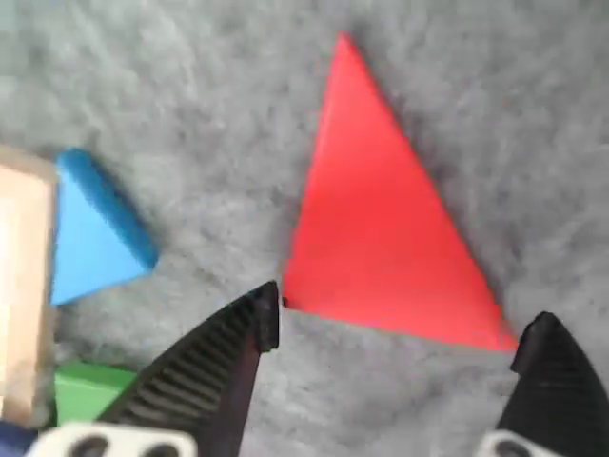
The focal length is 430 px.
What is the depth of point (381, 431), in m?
0.145
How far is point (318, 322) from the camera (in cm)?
12.5
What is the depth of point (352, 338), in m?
0.127
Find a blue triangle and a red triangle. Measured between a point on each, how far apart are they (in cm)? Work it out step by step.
Blue triangle: at (90, 229), depth ~ 10.5 cm
Red triangle: at (385, 219), depth ~ 10.1 cm
Offset across the image ~ 7.1 cm
Depth offset = 10.5 - 10.1 = 0.4 cm
Straight-line distance = sqrt(offset across the image**2 + depth offset**2) = sqrt(7.1**2 + 0.4**2) = 7.1 cm
